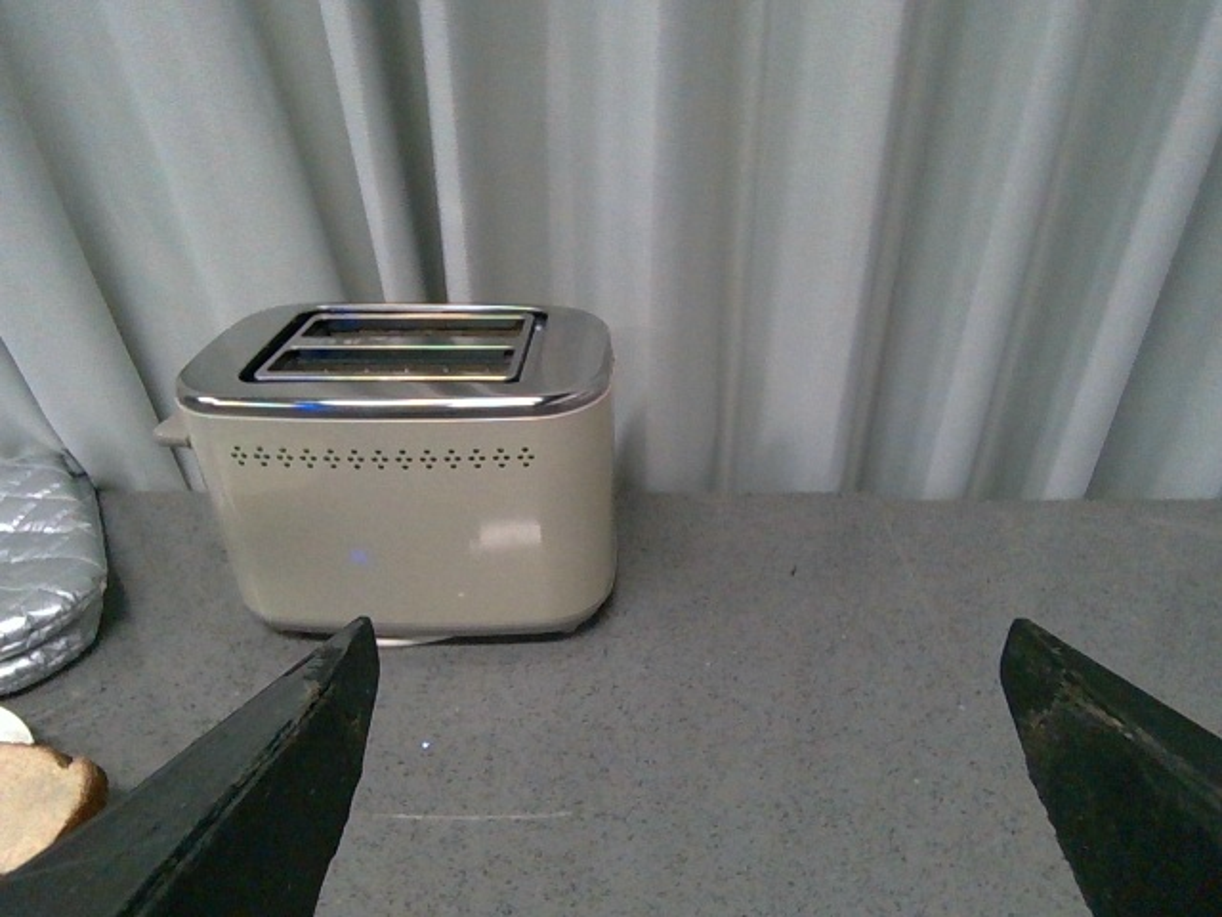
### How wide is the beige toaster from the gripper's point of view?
23.7 centimetres

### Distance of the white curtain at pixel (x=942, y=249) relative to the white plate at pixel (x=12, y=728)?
70.5 centimetres

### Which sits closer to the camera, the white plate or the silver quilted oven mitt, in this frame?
the white plate

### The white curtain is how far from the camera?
59.0 centimetres

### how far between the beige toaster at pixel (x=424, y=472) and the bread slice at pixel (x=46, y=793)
24.3 centimetres

